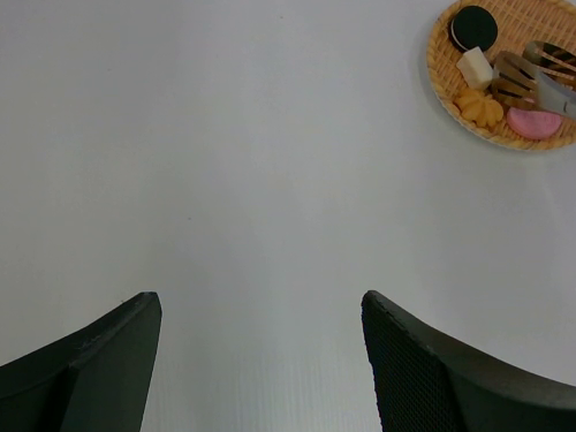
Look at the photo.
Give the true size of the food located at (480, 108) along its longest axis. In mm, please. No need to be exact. 41mm.
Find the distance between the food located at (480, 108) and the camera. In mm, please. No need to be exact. 397mm.
